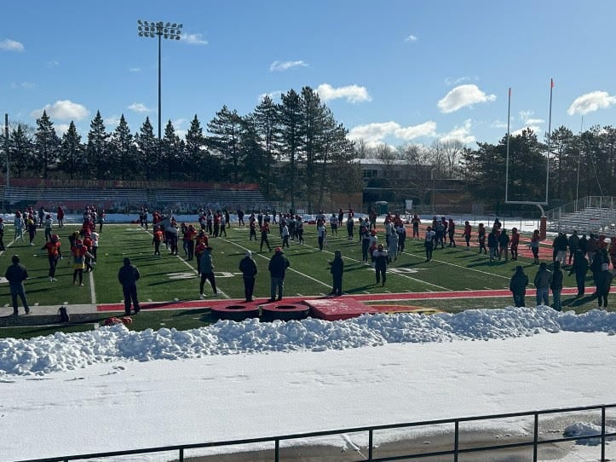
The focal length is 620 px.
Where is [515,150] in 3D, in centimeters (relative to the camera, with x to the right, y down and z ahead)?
(2438, -944, 7235)

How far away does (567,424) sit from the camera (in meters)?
8.41

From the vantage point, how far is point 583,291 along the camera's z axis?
1798 cm

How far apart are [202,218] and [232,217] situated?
24374mm

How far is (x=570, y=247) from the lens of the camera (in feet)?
75.9

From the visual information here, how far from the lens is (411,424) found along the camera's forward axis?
5133 millimetres

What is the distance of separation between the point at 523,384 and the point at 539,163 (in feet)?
222

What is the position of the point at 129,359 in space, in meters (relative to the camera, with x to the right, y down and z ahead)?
(-3.13, 2.25, 10.86)

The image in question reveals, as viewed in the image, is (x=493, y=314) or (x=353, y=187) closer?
(x=493, y=314)

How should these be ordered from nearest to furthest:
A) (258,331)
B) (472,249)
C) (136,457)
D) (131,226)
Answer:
1. (136,457)
2. (258,331)
3. (472,249)
4. (131,226)

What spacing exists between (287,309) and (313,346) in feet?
6.26

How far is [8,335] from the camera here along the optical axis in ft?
40.1

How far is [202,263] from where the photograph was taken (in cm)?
1645

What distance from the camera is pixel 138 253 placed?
87.2 ft

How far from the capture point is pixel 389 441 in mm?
7671

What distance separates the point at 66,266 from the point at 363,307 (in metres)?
12.9

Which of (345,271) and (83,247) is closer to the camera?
(83,247)

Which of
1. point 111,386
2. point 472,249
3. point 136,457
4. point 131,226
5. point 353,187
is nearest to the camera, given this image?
point 136,457

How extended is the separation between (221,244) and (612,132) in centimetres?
6141

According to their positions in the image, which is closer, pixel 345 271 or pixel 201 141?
pixel 345 271

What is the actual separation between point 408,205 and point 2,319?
168 ft

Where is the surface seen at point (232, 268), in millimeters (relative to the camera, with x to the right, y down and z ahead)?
(-2778, 1358, 22698)

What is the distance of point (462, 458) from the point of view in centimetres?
725
